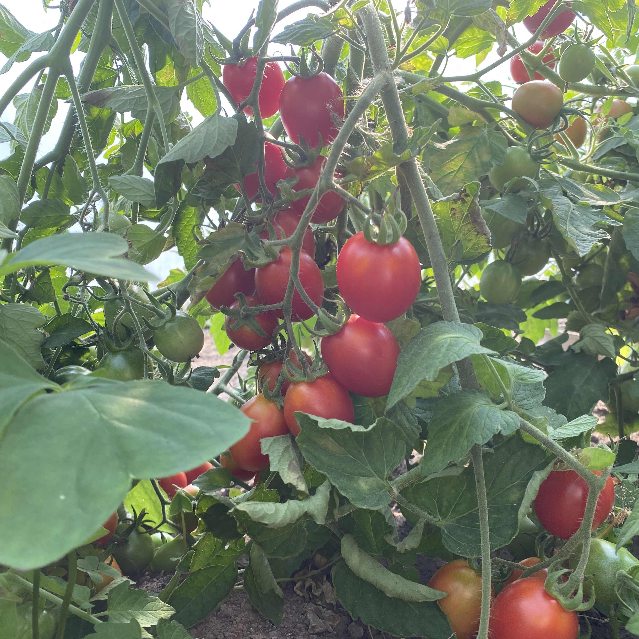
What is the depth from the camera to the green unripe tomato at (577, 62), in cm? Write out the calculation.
Edges: (577, 43), (577, 82)
Physical span across the view: about 4.9 cm
Apparent span = 82 - 43 = 39 px
Focal length: about 540 px
Depth = focal length * physical span / apparent span = 540 * 4.9 / 39 = 67.8 cm
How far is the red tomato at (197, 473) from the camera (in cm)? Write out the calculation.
Edges: (186, 480), (211, 463)
Physical span across the view: about 3.7 cm
Apparent span = sqrt((211 - 186)^2 + (480 - 463)^2) = 30 px
Depth = focal length * physical span / apparent span = 540 * 3.7 / 30 = 66.6 cm
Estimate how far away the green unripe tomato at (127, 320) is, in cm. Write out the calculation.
Edges: (106, 328), (146, 295)
Physical span across the view: about 5.1 cm
Apparent span = sqrt((146 - 106)^2 + (328 - 295)^2) = 52 px
Depth = focal length * physical span / apparent span = 540 * 5.1 / 52 = 53.0 cm
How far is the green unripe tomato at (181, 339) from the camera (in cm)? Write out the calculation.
Edges: (162, 354), (198, 322)
Physical span across the view: about 4.5 cm
Apparent span = sqrt((198 - 162)^2 + (354 - 322)^2) = 48 px
Depth = focal length * physical span / apparent span = 540 * 4.5 / 48 = 50.6 cm
